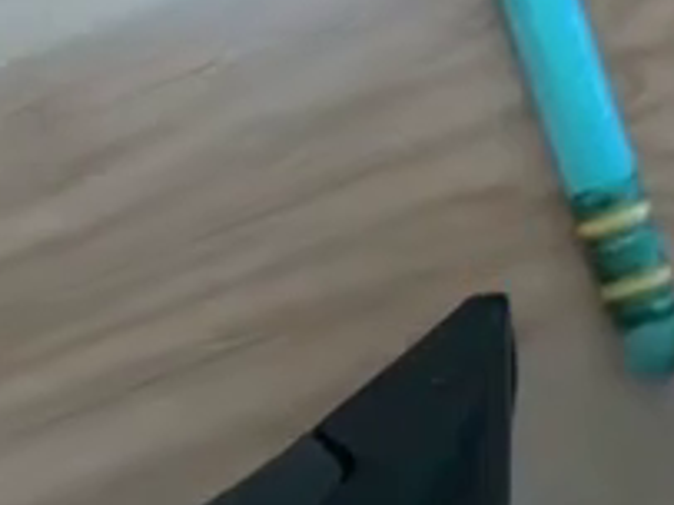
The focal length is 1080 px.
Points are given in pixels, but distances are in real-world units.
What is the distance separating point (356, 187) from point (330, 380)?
0.063ft

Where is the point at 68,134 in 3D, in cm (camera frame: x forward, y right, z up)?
(10.9, -2.5, 1.2)

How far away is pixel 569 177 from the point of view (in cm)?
10.6

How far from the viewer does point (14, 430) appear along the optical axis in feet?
0.361

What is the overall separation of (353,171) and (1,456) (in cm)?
4.3

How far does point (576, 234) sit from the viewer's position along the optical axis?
10.7 cm

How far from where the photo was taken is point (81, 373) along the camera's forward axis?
11.0cm

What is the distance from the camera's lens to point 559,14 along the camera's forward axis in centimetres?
10.5

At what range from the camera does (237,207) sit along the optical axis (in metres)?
0.108

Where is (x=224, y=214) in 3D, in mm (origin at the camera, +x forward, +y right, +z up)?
(108, -10, 4)

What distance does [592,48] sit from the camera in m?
0.106

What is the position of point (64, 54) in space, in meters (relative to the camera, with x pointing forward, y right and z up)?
(0.108, -0.026, 0.019)

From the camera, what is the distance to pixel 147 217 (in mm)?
109

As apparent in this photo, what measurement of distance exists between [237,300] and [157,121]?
0.019m

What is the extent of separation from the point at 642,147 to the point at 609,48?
0.011 meters

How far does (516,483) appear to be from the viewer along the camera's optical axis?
109 millimetres

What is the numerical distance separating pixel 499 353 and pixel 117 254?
0.039 m
